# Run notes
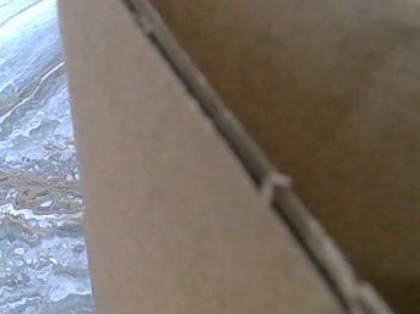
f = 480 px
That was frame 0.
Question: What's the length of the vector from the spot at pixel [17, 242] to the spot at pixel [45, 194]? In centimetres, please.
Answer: A string stretched from the spot at pixel [17, 242] to the spot at pixel [45, 194] would measure 2.5 centimeters.

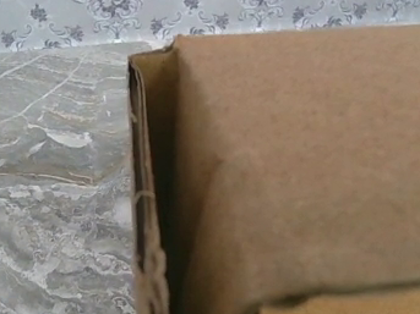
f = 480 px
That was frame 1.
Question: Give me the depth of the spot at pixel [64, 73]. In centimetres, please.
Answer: The spot at pixel [64, 73] lies at roughly 33.2 centimeters from the camera.

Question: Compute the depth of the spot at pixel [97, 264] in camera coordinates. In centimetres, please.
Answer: Relative to the camera, the spot at pixel [97, 264] sits at a depth of 22.3 centimeters.

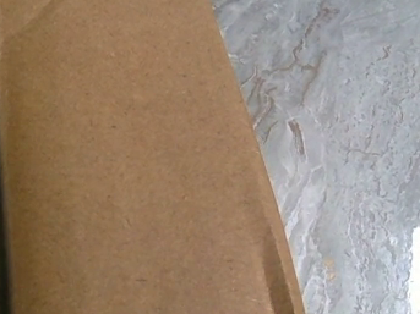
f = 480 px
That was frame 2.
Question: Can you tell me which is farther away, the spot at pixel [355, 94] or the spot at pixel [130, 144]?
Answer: Between the spot at pixel [355, 94] and the spot at pixel [130, 144], the greater distance from the camera belongs to the spot at pixel [355, 94].

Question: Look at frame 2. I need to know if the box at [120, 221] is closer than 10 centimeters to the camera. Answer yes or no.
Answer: yes

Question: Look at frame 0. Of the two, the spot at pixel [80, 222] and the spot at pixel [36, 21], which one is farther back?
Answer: Looking at the spot at pixel [80, 222] and the spot at pixel [36, 21], the one further back is the spot at pixel [36, 21].

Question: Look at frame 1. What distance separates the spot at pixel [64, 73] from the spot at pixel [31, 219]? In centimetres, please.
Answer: From the spot at pixel [64, 73] to the spot at pixel [31, 219] it is 12.9 centimeters.

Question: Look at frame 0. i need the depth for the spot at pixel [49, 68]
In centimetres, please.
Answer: The scene depth at the spot at pixel [49, 68] is 24.7 centimeters.

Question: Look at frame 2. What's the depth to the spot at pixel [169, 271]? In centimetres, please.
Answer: From where the picture was taken, the spot at pixel [169, 271] is about 7.4 centimeters away.

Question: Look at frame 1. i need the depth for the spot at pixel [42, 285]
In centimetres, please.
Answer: From the look of it, the spot at pixel [42, 285] is 21.3 centimeters from the camera.

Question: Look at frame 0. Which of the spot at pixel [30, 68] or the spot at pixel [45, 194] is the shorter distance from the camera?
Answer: Between the spot at pixel [30, 68] and the spot at pixel [45, 194], the lens is nearest to the spot at pixel [45, 194].

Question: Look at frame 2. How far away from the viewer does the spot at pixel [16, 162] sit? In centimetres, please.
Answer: The spot at pixel [16, 162] sits 7.7 centimeters from the camera.

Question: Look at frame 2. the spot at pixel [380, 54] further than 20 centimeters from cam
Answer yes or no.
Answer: yes

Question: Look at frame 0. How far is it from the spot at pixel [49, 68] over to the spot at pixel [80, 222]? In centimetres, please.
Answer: The vector from the spot at pixel [49, 68] to the spot at pixel [80, 222] has a length of 9.3 centimeters.

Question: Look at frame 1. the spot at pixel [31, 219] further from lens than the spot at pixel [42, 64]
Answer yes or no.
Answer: no

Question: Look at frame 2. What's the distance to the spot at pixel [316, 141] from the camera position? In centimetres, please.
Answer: The spot at pixel [316, 141] lies at roughly 29.1 centimeters from the camera.

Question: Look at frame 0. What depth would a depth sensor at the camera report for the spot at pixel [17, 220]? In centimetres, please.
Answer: Measured from the camera, the spot at pixel [17, 220] is 19.3 centimeters away.

